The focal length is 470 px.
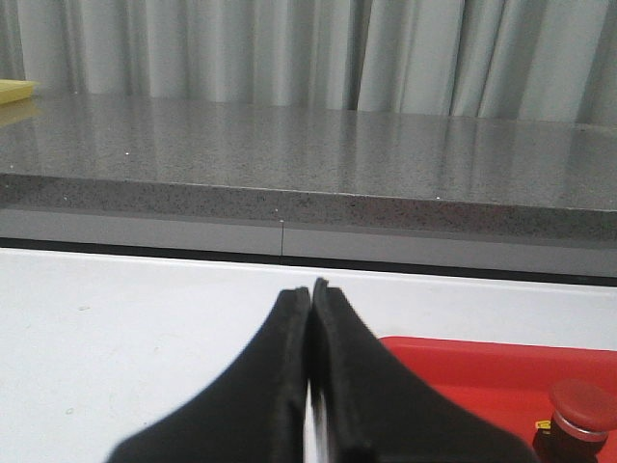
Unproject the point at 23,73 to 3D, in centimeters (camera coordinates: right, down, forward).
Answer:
(-69.8, -33.3, 116.4)

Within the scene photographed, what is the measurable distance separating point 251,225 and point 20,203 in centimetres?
27.3

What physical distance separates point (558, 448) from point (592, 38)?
1056 millimetres

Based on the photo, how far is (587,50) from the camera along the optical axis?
1070 millimetres

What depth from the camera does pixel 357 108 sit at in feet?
3.783

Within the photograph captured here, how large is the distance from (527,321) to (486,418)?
0.528 feet

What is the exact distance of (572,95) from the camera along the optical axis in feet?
3.646

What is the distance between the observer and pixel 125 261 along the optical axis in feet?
1.850

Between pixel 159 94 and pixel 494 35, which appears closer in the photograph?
pixel 494 35

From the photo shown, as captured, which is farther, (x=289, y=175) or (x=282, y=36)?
(x=282, y=36)

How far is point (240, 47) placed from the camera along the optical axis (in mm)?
1117

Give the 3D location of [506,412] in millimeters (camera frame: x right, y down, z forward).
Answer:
(152, 155, 367)

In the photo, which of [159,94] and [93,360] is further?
[159,94]

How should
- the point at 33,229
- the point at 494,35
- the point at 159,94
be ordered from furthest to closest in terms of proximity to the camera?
1. the point at 159,94
2. the point at 494,35
3. the point at 33,229

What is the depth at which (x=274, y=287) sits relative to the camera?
1.723ft

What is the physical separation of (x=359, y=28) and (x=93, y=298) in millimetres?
856

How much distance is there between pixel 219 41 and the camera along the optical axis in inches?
42.66

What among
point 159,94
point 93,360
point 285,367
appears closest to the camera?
point 285,367

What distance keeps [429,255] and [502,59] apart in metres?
0.705

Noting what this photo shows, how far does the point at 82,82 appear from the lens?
46.56 inches

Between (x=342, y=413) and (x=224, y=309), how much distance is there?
42.9cm

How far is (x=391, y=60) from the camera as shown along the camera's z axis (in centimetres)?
111.6

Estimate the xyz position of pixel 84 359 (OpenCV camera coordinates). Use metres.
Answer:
(-0.190, 0.126, 0.402)
